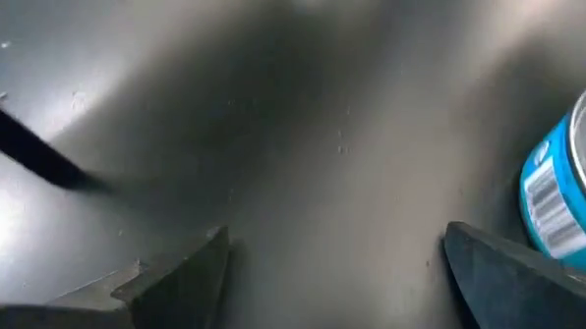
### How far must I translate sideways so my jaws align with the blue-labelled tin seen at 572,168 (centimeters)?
Right 6.6 centimeters.

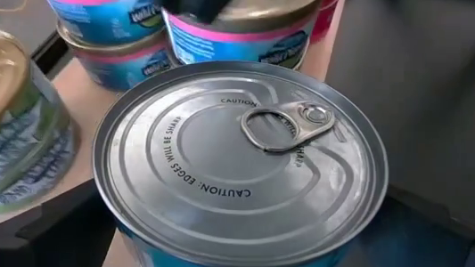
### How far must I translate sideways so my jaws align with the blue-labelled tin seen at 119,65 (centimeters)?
Left 7.0 centimeters.

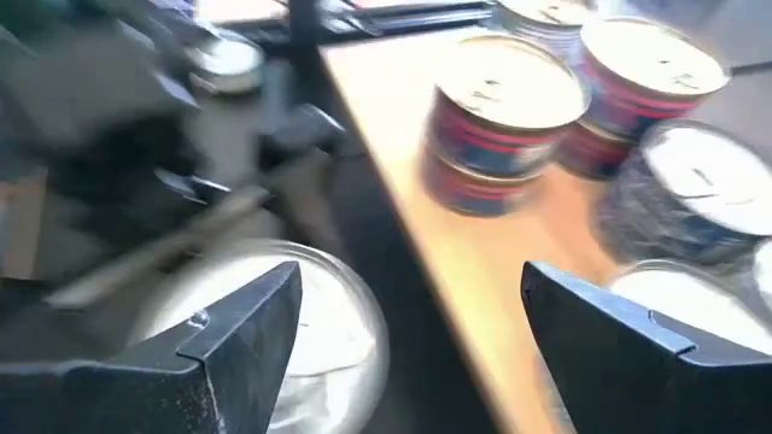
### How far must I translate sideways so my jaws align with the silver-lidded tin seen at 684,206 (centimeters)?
Right 14.8 centimeters.

